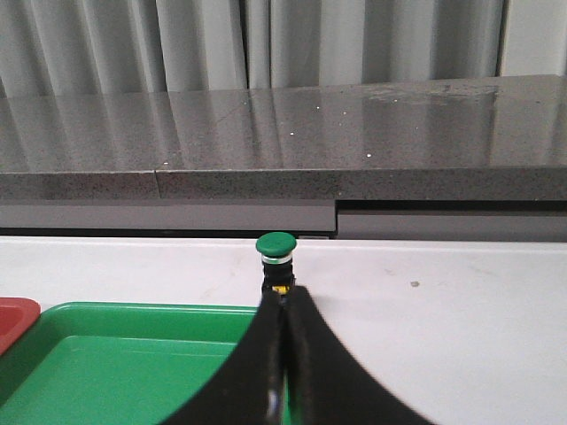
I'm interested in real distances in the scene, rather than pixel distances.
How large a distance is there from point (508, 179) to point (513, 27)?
2.127 feet

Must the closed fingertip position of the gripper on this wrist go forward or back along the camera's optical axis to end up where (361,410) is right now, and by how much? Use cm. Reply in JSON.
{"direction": "back", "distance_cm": 5.4}

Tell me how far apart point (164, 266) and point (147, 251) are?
0.160 feet

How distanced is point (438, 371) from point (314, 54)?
0.928 m

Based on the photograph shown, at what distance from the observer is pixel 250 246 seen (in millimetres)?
558

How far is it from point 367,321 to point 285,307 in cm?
33.1

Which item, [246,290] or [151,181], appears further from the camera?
[151,181]

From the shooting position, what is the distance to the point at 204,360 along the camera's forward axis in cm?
37.7

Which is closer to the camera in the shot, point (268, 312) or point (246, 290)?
point (268, 312)

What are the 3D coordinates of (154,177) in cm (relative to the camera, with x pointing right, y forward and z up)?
(-15.9, 55.0, 3.1)

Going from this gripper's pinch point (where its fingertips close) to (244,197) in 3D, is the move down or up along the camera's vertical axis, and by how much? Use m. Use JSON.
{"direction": "up", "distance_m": 0.038}

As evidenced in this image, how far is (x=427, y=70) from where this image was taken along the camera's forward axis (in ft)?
3.391

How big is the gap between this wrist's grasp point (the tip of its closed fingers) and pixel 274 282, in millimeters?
287

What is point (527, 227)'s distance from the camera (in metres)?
0.515

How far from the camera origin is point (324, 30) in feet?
3.571

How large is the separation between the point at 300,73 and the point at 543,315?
34.64 inches

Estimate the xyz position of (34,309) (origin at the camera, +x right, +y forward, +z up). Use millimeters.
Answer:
(-228, 408, -99)

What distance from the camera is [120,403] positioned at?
13.43 inches

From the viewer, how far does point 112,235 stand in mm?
616

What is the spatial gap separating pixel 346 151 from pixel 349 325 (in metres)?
0.244

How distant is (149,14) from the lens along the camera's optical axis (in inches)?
44.86

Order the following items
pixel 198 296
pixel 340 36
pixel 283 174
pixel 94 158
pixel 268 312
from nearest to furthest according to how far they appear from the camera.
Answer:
pixel 268 312 < pixel 198 296 < pixel 283 174 < pixel 94 158 < pixel 340 36

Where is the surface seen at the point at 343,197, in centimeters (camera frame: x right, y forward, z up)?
(7.5, 52.2, 0.5)

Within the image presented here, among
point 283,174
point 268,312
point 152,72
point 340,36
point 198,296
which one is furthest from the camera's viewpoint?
point 152,72

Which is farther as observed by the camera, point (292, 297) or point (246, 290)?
point (246, 290)

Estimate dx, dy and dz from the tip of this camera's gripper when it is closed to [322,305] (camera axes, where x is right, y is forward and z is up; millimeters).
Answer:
(39, 320, -71)

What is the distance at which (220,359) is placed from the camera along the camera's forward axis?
377 mm
